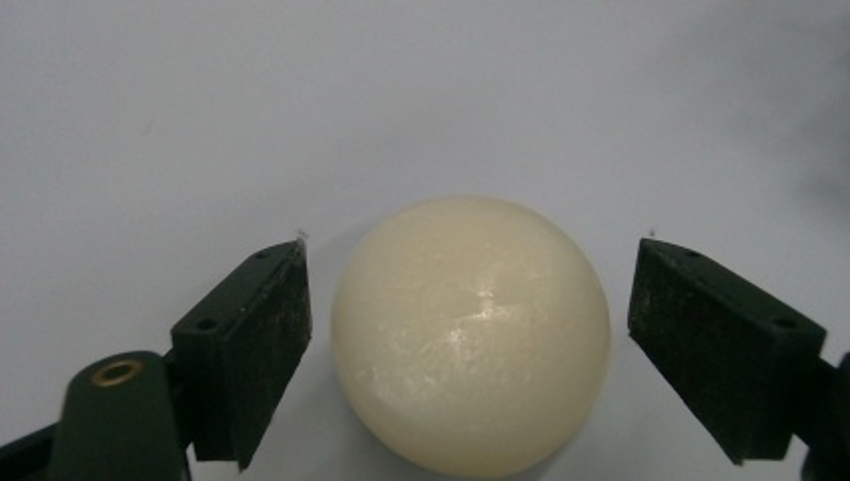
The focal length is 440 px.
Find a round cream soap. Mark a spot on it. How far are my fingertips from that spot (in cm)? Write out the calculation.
Where the fingertips would meet: pixel (462, 269), depth ≈ 11.4 cm
Round cream soap: pixel (470, 335), depth ≈ 9.4 cm
Forward = object depth - fingertip depth = 9.4 - 11.4 = -2.0 cm
Right of the fingertips ≈ 0.0 cm
Down from the fingertips ≈ 1.3 cm
Total distance = sqrt(forward^2 + right^2 + down^2) = sqrt((-2.0)^2 + 0.0^2 + 1.3^2) = 2.4 cm
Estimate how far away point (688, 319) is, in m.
0.08
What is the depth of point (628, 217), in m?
0.15
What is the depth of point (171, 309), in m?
0.13
